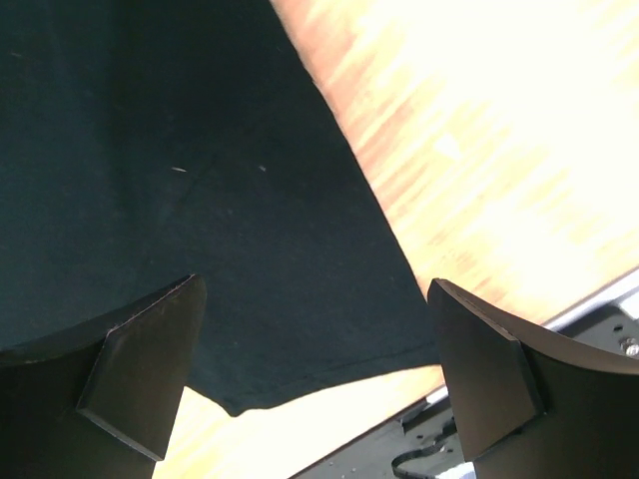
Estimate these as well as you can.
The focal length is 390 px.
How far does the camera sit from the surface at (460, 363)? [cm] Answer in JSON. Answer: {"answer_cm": 11.6}
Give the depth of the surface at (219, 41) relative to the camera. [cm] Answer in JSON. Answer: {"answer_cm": 16.5}
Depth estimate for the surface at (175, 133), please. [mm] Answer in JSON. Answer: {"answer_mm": 190}
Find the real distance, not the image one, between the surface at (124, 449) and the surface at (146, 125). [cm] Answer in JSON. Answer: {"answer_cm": 14.8}
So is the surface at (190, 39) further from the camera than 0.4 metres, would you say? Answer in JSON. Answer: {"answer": false}
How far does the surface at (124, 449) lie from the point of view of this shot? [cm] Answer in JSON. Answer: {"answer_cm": 9.2}
